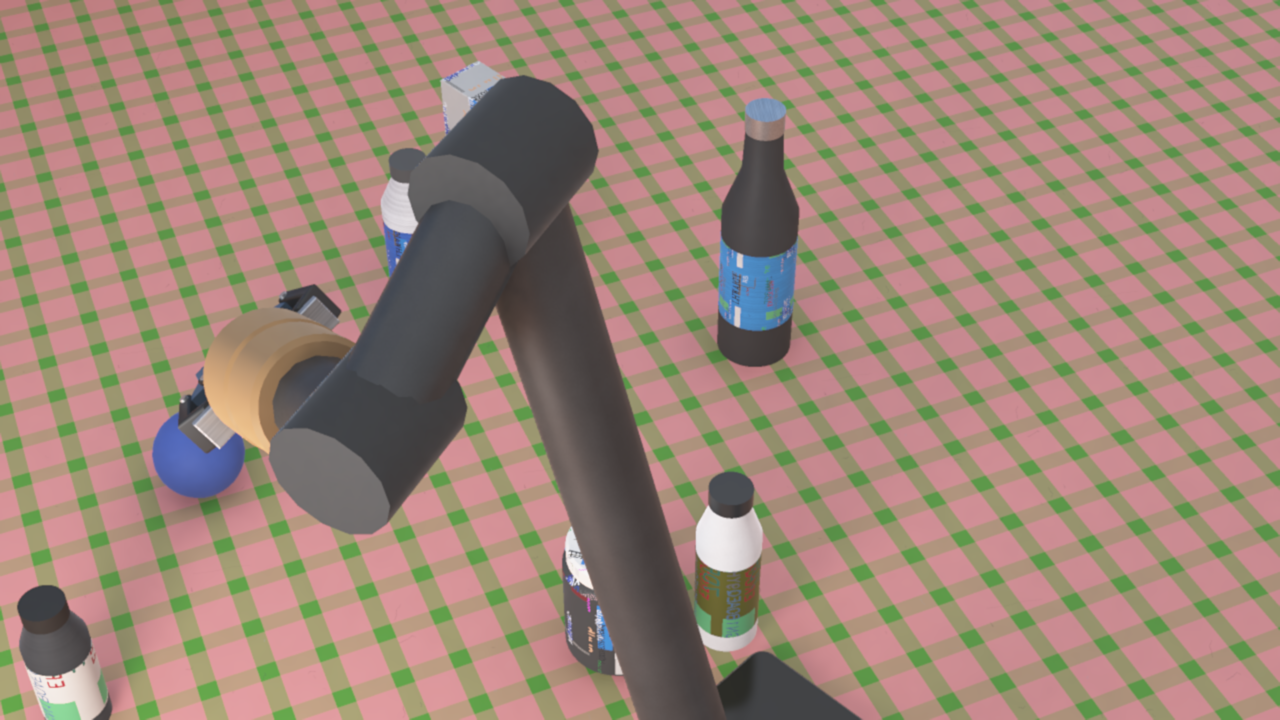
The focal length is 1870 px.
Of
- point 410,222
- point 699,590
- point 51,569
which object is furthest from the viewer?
point 410,222

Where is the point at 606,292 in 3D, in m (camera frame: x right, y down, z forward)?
(-0.028, -0.057, 1.576)

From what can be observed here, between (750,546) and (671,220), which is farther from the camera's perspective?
(671,220)

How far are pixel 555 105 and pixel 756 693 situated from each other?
0.57 metres

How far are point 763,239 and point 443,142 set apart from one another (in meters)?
0.65

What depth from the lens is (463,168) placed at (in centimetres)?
78.3

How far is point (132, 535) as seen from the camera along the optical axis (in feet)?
4.52

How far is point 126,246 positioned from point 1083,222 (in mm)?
836

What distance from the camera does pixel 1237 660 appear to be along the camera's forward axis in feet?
4.23

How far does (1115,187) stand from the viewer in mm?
1679

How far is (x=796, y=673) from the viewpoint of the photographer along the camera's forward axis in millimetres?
1273

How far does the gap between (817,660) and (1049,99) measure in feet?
2.36

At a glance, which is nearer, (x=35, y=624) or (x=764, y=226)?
(x=35, y=624)

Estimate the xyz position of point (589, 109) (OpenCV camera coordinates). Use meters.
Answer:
(-0.048, -0.237, 1.770)

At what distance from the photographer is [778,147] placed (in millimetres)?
1383

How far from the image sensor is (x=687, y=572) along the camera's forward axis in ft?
4.43

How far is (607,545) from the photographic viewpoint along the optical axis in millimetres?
921
